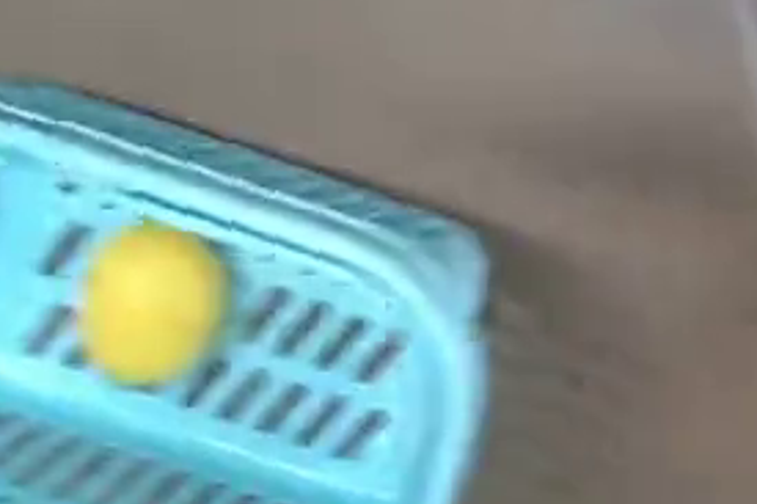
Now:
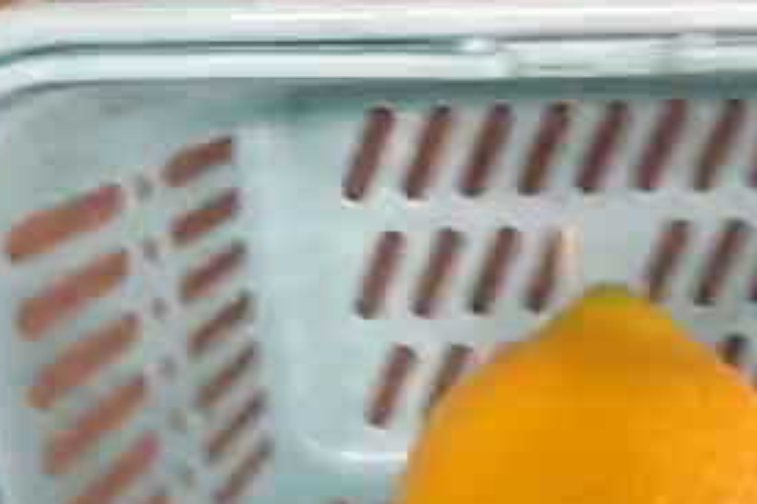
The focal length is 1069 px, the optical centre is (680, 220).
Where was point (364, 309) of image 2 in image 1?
[45, 274]
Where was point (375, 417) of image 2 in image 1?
[30, 349]
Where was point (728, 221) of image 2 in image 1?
[316, 301]
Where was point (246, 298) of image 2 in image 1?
out of view
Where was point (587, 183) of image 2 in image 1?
hidden
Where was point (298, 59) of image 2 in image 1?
out of view
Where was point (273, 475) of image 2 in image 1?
out of view
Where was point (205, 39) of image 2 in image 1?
out of view
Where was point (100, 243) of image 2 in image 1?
out of view
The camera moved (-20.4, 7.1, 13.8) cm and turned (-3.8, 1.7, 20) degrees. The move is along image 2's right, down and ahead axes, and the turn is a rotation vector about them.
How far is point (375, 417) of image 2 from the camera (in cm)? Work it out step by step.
Same point in image 1: (30, 349)
Lens distortion: small
With the camera's turn undone = (30, 349) rotated by (3.8, -1.7, -20) degrees = (67, 501)
Parallax in x = 67 - 375 = -308 px
Pixels from centre = 67 - 680 = -613 px
Depth = (focal length * move right - pixels from centre * move ahead) / parallax = (1069 * (-20.4) - (-613) * 13.8) / (-308) = (-21807.6 - (-8459.4)) / (-308) = -13348.2 / (-308) = 43.3 cm
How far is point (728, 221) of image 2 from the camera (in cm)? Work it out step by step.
Same point in image 1: (316, 301)
Lens distortion: small
With the camera's turn undone = (316, 301) rotated by (3.8, -1.7, -20) degrees = (321, 357)
Parallax in x = 321 - 728 = -407 px
Pixels from centre = 321 - 680 = -359 px
Depth = (focal length * move right - pixels from centre * move ahead) / parallax = (1069 * (-20.4) - (-359) * 13.8) / (-407) = (-21807.6 - (-4954.2)) / (-407) = -16853.4 / (-407) = 41.4 cm
